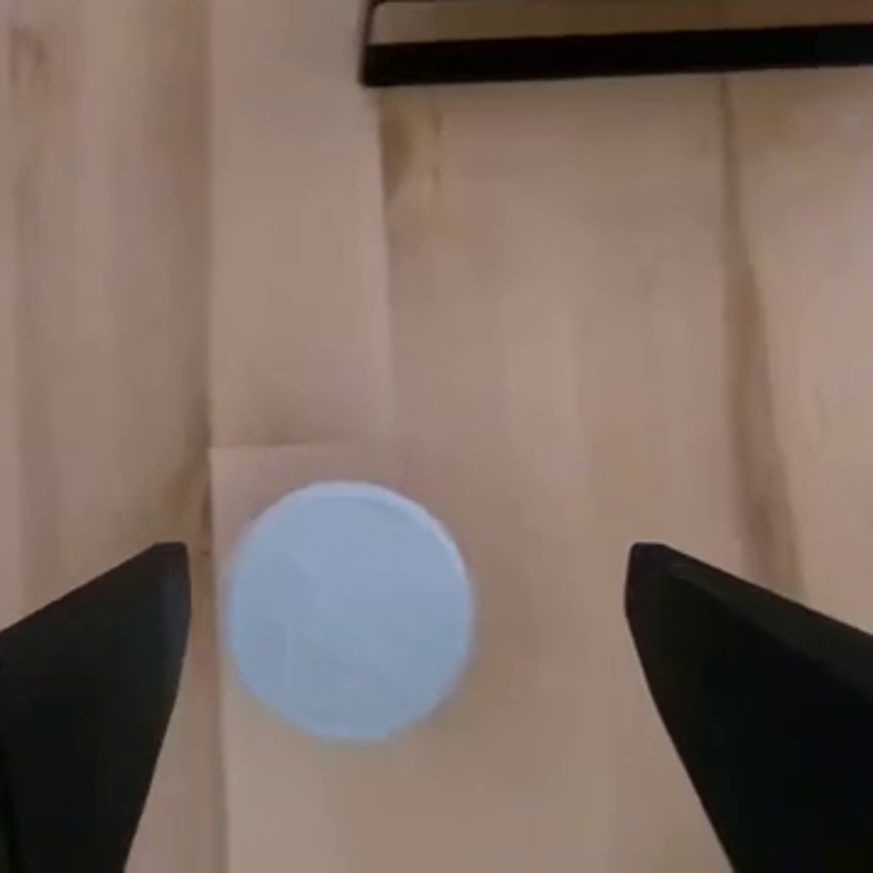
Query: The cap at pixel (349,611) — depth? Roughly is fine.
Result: 5 inches
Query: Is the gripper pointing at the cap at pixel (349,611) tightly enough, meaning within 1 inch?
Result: yes
